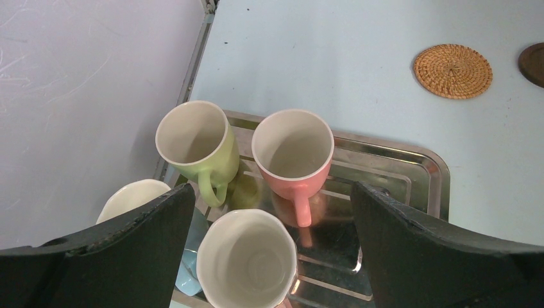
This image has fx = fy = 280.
> Along the approach direction, how far is the light green cup seen at 195,140 past the fingertips?
(a) 539 millimetres
(b) 91 millimetres
(c) 297 millimetres
(d) 164 millimetres
d
> Along the approach direction, how far is the metal tray seen at 401,168 past the fingertips?
(a) 229 millimetres
(b) 394 millimetres
(c) 133 millimetres
(d) 679 millimetres
c
> Along the approach direction, how far is the salmon pink cup seen at 293,139 past the fingertips?
(a) 275 millimetres
(b) 150 millimetres
(c) 82 millimetres
b
> gripper to the light green cup seen at 195,140: go left or go right?
(a) left
(b) right
a
